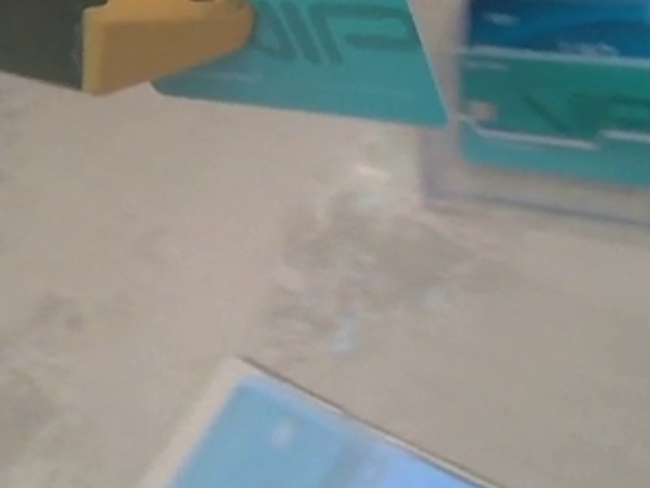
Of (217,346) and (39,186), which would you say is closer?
(217,346)

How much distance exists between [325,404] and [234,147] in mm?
165

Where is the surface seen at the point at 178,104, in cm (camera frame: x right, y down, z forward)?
(-8.7, -8.3, 49.7)

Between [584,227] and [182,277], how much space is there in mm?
188

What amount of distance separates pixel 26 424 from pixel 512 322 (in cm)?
22.2

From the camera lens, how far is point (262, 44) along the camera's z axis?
193mm

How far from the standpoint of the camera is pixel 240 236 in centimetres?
42.1

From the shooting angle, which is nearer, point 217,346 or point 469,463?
point 469,463

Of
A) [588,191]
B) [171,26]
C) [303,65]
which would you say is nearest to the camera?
[171,26]

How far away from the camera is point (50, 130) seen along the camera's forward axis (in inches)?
20.37

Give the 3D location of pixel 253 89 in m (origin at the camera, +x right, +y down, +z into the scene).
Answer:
(-0.018, -0.039, 0.211)

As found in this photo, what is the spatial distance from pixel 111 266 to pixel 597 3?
10.39 inches

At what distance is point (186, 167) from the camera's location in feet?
1.519

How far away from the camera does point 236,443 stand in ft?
1.159

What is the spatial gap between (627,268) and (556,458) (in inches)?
3.31

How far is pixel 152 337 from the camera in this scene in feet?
1.317

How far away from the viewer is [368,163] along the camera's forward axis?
42.4 centimetres

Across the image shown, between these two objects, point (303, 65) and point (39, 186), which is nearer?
point (303, 65)

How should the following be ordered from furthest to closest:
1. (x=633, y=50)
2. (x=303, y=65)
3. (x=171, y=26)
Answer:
(x=633, y=50), (x=303, y=65), (x=171, y=26)

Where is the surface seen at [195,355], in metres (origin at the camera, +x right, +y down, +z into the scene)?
(-0.059, 0.049, 0.389)

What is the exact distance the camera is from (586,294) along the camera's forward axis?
35.0 centimetres

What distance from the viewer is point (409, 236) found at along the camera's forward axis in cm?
39.2

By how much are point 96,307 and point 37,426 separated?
0.063 meters
